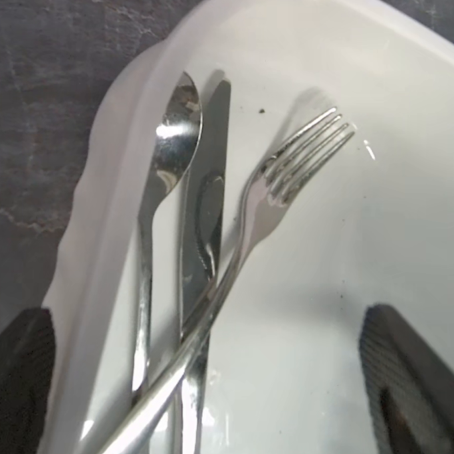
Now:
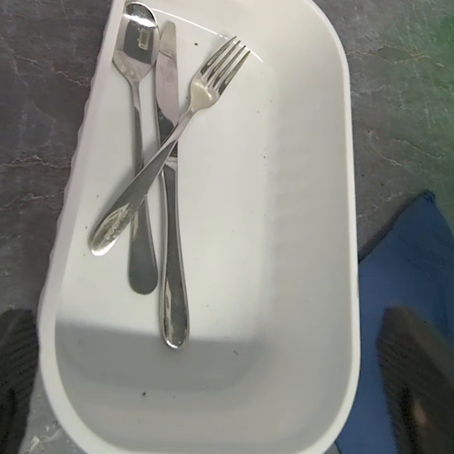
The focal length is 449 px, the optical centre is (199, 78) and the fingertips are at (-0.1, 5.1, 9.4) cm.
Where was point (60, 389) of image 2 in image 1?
out of view
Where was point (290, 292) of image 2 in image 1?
out of view
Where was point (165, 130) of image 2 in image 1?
[192, 298]
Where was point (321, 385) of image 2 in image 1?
out of view
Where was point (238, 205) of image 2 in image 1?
[293, 390]
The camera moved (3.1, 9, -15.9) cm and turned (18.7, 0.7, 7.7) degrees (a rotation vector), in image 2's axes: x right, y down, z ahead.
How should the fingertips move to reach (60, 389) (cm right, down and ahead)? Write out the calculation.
In image 1: out of view, so can't triangulate
Depth by eye ≈ 16.2 cm
Right of the camera ≈ -5.0 cm
Down from the camera ≈ 10.5 cm
Offset = (right, down, depth) - fingertips = (-5.0, 10.5, 16.2) - (-0.1, 5.1, 9.4) = (-4.9, 5.4, 6.8) cm
Would the fingertips close on that exact spot? no
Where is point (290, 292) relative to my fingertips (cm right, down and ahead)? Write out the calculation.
In image 1: out of view, so can't triangulate
Depth by eye ≈ 27.9 cm
Right of the camera ≈ 5.7 cm
Down from the camera ≈ 12.4 cm
Offset = (right, down, depth) - fingertips = (5.7, 12.4, 27.9) - (-0.1, 5.1, 9.4) = (5.8, 7.3, 18.5) cm
Would the fingertips close on that exact spot? no
